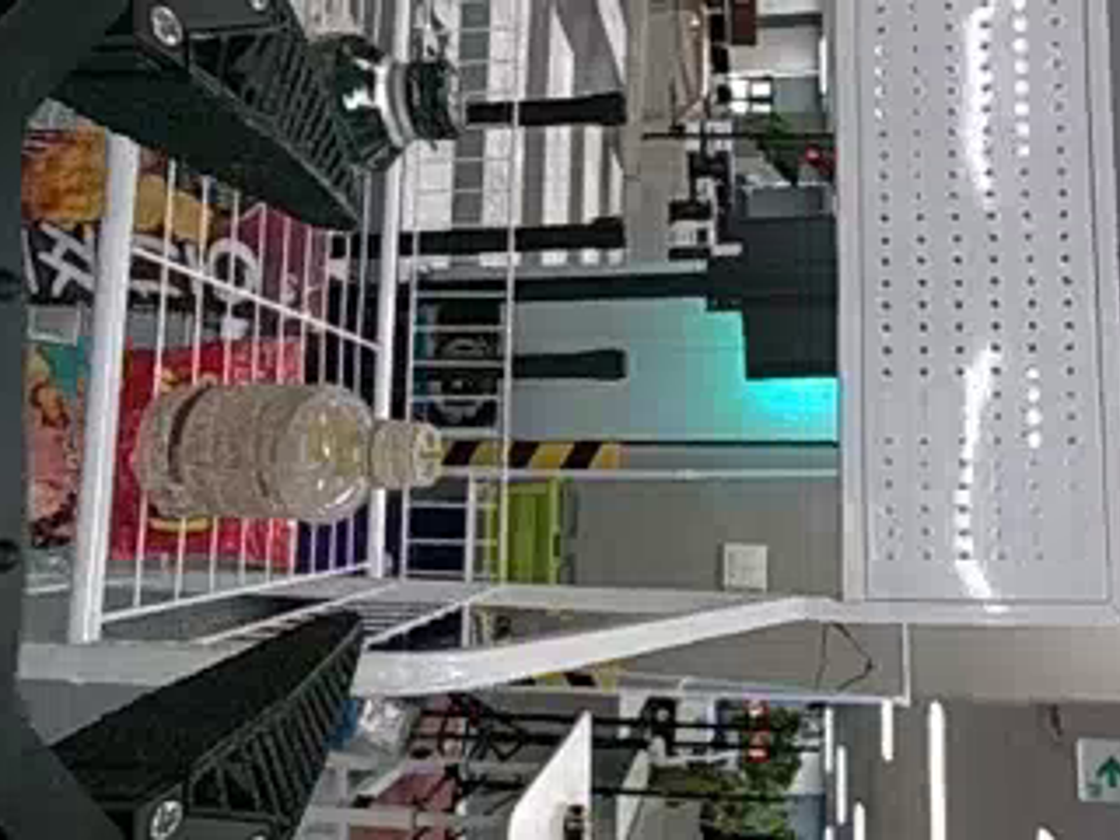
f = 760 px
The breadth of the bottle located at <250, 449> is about 5.7 cm.
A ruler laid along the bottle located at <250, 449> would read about 12.9 cm.
